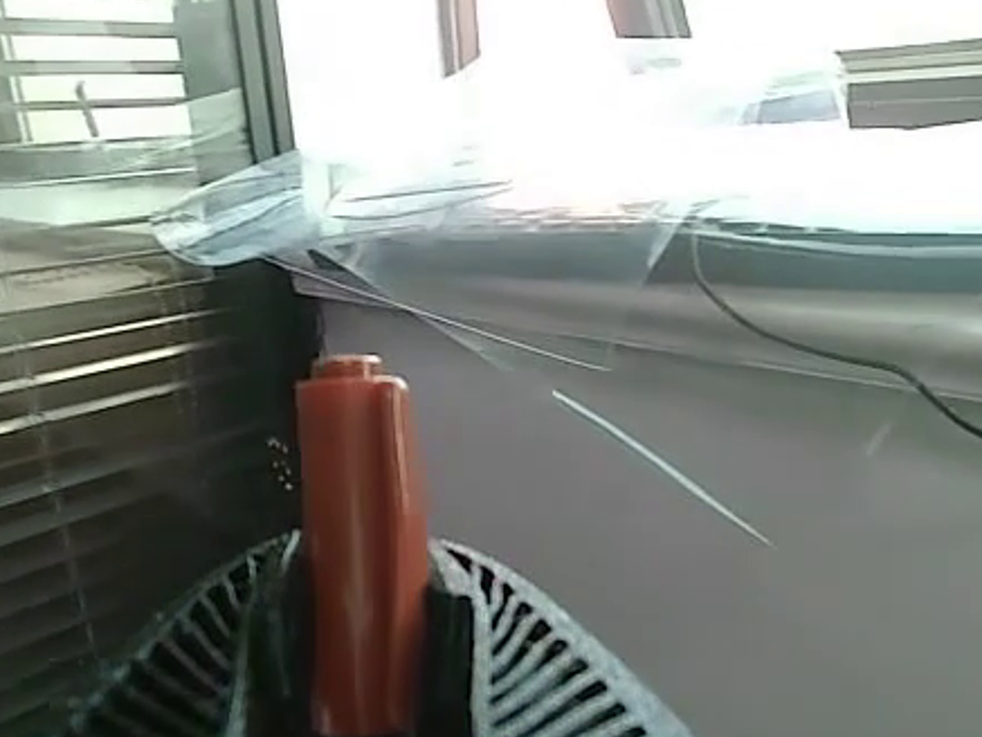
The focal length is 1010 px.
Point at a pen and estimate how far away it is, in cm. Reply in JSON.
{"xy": [367, 531], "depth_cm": 12.1}
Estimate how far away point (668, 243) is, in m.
0.44
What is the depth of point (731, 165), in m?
0.51
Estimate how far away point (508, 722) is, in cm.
9.9
